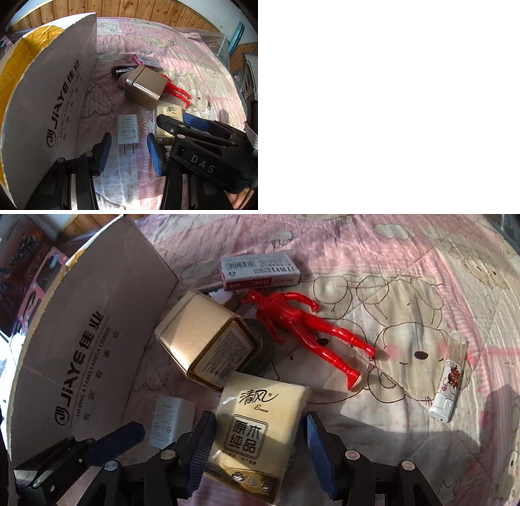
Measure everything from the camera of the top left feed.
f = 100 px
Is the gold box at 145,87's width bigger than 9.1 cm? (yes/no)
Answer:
No.
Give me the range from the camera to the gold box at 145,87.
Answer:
13.1 cm.
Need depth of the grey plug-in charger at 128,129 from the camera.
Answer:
13.8 cm.
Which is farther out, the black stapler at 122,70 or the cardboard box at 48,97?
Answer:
The black stapler.
